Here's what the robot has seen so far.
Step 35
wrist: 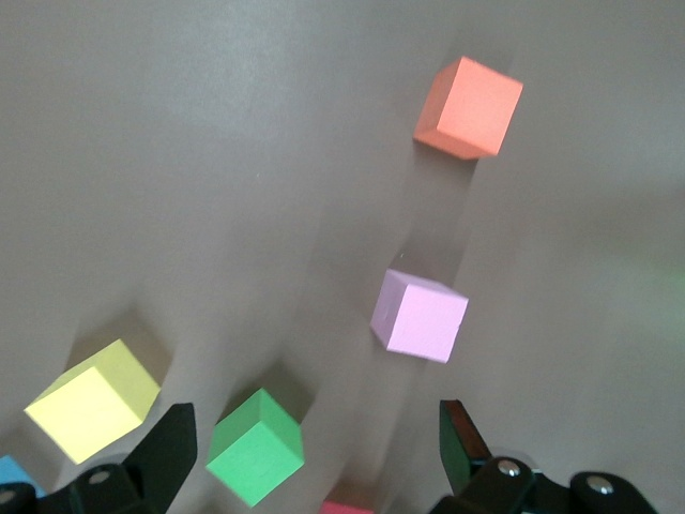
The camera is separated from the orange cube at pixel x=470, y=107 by 0.339 metres.
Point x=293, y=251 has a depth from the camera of 0.393 metres.
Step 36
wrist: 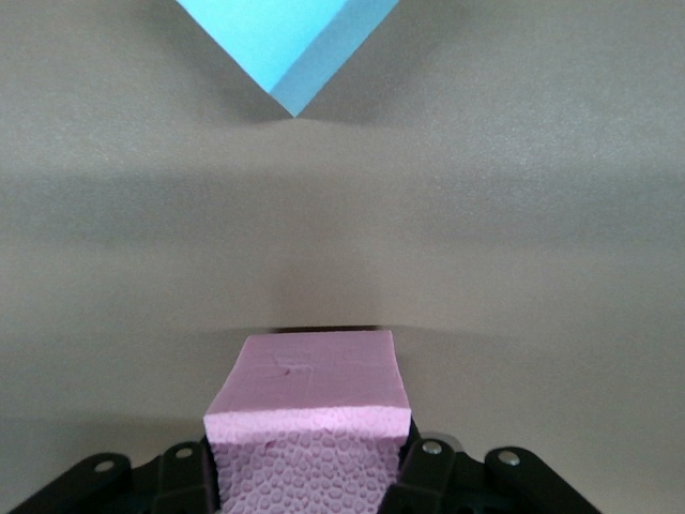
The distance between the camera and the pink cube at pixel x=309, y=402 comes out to 0.118 metres.
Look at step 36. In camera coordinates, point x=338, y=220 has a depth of 0.175 metres.
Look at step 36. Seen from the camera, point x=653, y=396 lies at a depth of 0.190 metres.
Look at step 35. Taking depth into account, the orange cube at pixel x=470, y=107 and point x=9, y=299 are 0.425 metres apart.
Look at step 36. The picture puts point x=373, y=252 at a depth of 0.178 metres.
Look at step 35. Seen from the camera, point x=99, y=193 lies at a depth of 0.353 metres.
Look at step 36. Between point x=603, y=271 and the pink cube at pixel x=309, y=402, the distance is 0.141 metres.
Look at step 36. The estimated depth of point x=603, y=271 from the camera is 0.178 metres.
